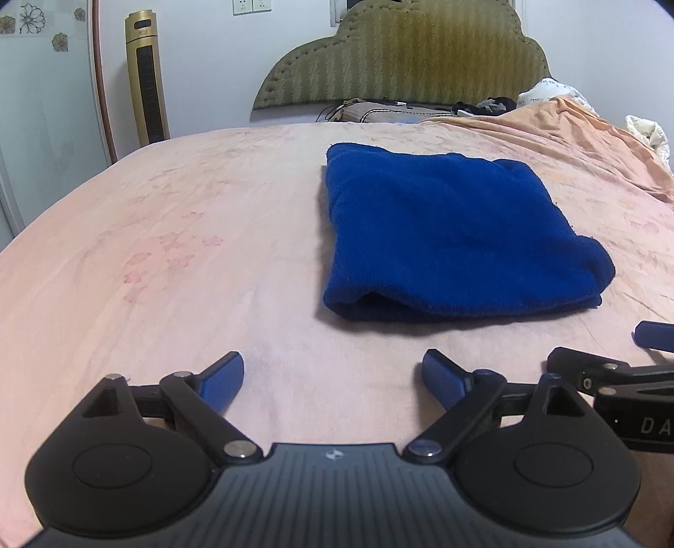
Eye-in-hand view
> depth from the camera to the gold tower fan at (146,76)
34.8 inches
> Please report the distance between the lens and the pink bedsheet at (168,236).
10.2 inches
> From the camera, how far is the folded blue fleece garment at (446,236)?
8.2 inches
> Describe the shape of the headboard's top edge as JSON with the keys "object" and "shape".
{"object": "headboard", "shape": "curved and scalloped, rising to a raised middle"}
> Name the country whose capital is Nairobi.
Nairobi is the capital of Kenya.
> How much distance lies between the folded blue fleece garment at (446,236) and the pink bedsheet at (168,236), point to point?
9.3 inches
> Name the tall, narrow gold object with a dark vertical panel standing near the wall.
Probably a tower fan or air conditioner
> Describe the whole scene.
A folded blue cloth item lies on a bed covered with a pale pink sheet, with a black two-fingered gripper in the foreground. Behind it are a green padded headboard, some bunched fabric and a tall gold appliance against a pale wall. Part of another black device shows at the right edge.
